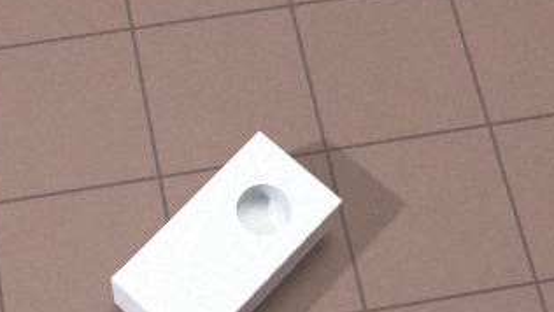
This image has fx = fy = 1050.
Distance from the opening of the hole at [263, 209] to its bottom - 12 mm
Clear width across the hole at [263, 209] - 18 mm
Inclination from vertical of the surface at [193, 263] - 90°
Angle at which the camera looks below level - 65°
